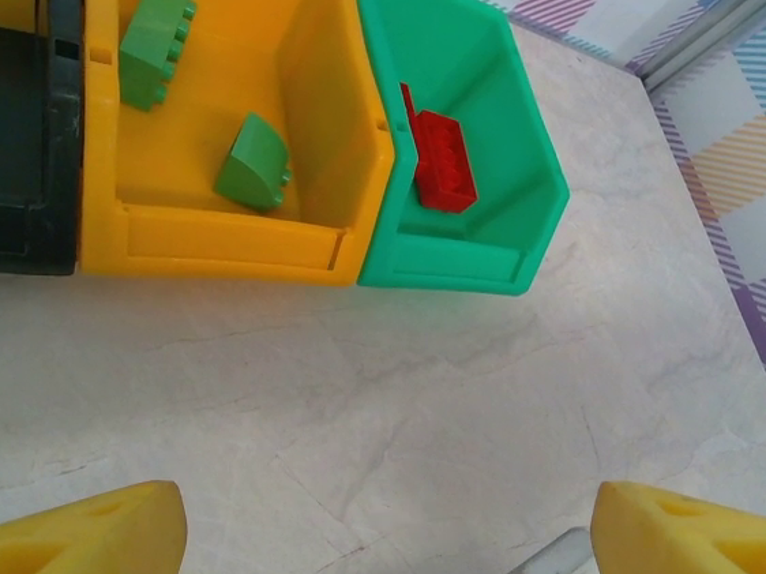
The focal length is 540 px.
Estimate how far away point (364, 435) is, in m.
0.269
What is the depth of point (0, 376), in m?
0.198
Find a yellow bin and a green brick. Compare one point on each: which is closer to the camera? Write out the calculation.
Yellow bin: pixel (276, 52), depth: about 32.3 cm
Green brick: pixel (151, 48), depth: about 24.5 cm
Depths: 24.5 < 32.3
Closer: green brick
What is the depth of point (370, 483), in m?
0.260
